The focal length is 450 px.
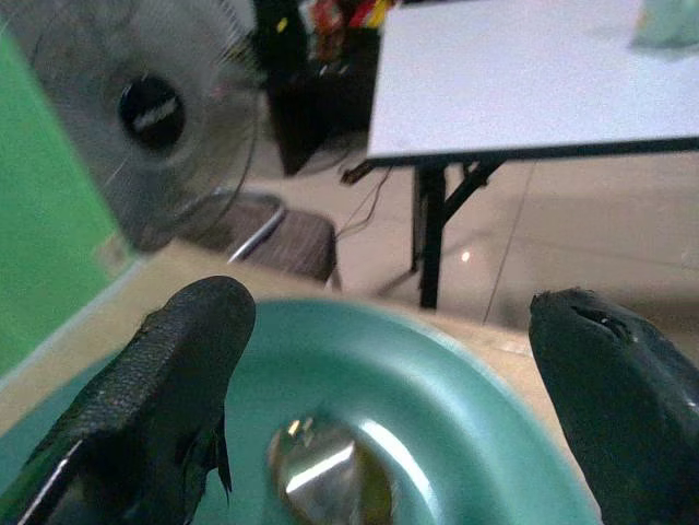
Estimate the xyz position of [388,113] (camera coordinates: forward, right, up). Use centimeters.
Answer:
(48.2, 3.8, 16.6)

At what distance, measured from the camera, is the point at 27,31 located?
45.5 centimetres

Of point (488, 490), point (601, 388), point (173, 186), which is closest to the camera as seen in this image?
point (601, 388)

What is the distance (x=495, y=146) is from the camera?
0.402 m

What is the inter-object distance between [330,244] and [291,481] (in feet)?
2.180

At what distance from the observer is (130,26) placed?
53.1 cm

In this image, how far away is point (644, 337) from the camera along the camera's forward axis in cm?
7.1

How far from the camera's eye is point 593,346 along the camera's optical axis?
0.075m

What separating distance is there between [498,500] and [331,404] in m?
0.079

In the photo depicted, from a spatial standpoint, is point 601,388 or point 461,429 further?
point 461,429

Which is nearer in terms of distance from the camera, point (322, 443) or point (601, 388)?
point (601, 388)

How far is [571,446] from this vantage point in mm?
84

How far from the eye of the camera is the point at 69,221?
27.3 centimetres

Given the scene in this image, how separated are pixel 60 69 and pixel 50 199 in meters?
0.314

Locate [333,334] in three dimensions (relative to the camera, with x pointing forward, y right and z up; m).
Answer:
(0.213, -0.009, -0.032)

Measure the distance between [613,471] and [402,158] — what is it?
1.198ft

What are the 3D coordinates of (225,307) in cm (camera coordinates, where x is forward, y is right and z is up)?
(8.7, -2.5, -0.8)

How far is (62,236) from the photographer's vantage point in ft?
0.891

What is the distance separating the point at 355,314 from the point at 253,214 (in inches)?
25.33

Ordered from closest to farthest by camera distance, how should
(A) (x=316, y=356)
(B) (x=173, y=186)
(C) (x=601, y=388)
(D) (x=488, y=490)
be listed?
(C) (x=601, y=388) → (D) (x=488, y=490) → (A) (x=316, y=356) → (B) (x=173, y=186)

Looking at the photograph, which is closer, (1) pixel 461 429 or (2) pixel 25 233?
(1) pixel 461 429

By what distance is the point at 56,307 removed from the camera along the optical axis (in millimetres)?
275

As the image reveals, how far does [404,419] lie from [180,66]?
58.0 centimetres
